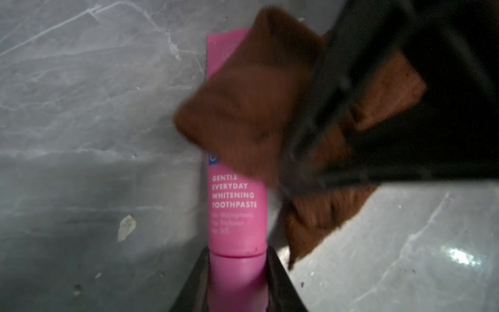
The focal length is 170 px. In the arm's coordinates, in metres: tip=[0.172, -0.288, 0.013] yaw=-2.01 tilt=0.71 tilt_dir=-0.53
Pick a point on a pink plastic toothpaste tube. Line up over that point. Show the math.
Pink plastic toothpaste tube: at (234, 210)
Where the gripper would land: (243, 255)
Gap right in the picture ~ -0.005 m
Gap up in the picture ~ 0.022 m
Picture right, in the arm's axes = (cos(yaw), sin(yaw)) = (cos(-2.01), sin(-2.01)) = (-0.425, -0.905)
Picture up, in the arm's axes = (-sin(yaw), cos(yaw)) = (0.905, -0.425)
Move = gap right * picture right + gap up * picture up = -0.005 * (-0.425, -0.905) + 0.022 * (0.905, -0.425) = (0.022, -0.005) m
Target = tip + move = (0.172, -0.288) + (0.022, -0.005) = (0.194, -0.293) m
Distance to move = sqrt(0.022**2 + (-0.005)**2) = 0.023 m
Already lined up (within 0.02 m)? 0.023 >= 0.02, so no
